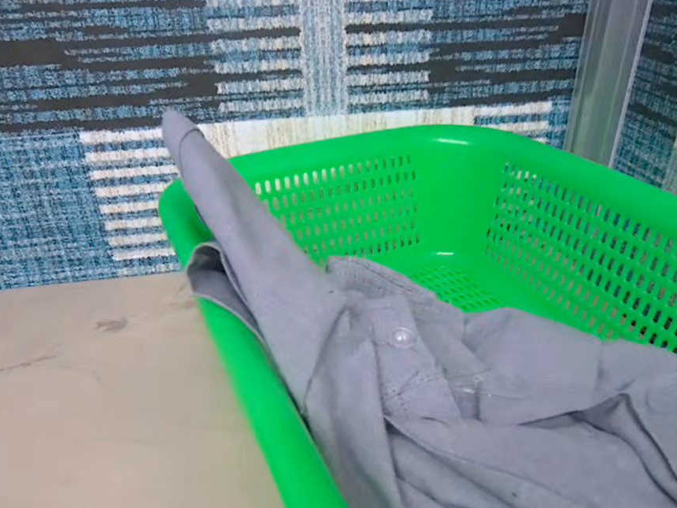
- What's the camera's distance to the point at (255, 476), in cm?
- That's 26.7cm.
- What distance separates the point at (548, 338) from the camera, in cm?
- Roughly 26.4cm.
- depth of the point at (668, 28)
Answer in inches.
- The depth is 15.9in.
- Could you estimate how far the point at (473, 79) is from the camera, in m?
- Its depth is about 0.464m.
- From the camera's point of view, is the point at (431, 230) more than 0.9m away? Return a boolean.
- False
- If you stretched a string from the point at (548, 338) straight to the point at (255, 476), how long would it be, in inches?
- About 6.5in apart.
